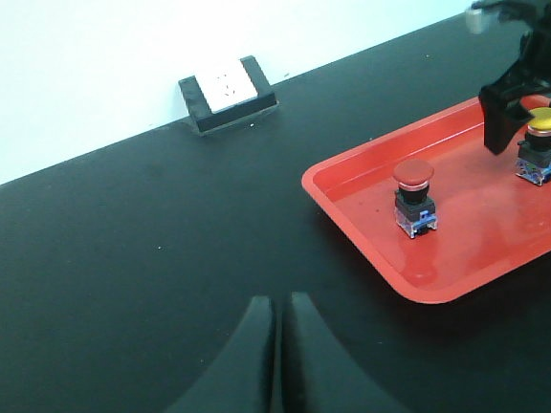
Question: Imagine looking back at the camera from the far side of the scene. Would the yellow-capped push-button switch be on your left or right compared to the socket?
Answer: left

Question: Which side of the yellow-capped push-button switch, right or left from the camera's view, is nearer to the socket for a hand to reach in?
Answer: left

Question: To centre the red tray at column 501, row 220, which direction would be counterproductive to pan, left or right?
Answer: left

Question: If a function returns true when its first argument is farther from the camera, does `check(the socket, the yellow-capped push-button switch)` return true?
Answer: yes

